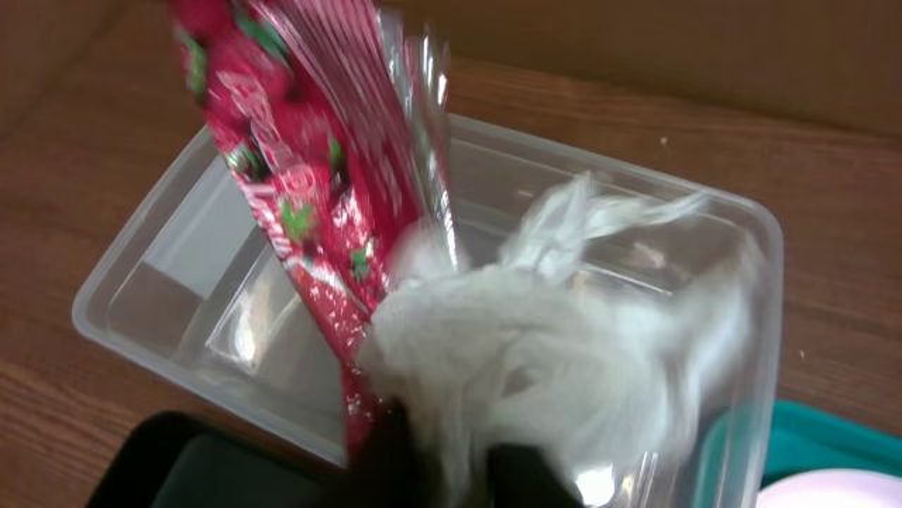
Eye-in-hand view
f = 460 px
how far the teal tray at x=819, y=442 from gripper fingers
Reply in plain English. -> My estimate: 28.4 cm.
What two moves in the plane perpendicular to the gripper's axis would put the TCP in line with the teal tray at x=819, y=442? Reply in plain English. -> The gripper should go 21.5 cm to the right and 14.2 cm down.
